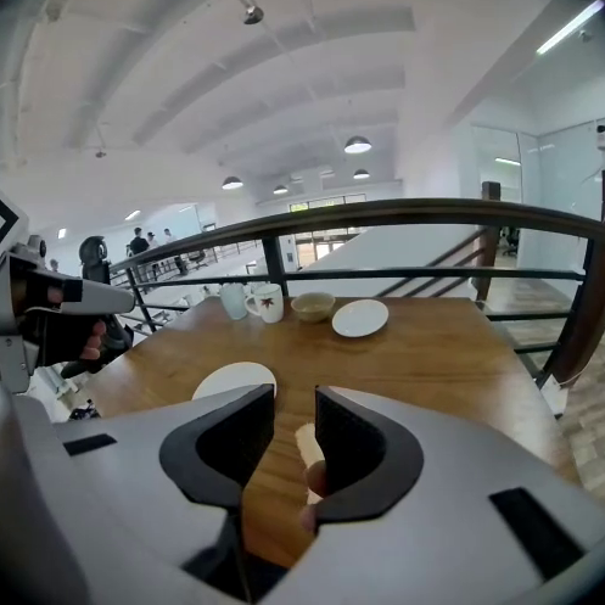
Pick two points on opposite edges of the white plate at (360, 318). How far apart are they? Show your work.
Physical size ≈ 12.9 cm
Opposite edges: (334, 318), (387, 318)
Apparent size = 387 - 334 = 53 px
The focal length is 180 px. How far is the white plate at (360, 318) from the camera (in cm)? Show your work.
Depth = focal length · physical size / apparent size = 180 · 12.9 / 53 = 43.8 cm
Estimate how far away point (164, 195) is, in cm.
329.7
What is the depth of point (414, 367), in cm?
28.3
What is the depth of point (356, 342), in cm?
37.4
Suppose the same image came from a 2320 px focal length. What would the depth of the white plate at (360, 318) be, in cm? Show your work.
Depth = focal length · physical size / apparent size = 2320 · 12.9 / 53 = 564.7 cm
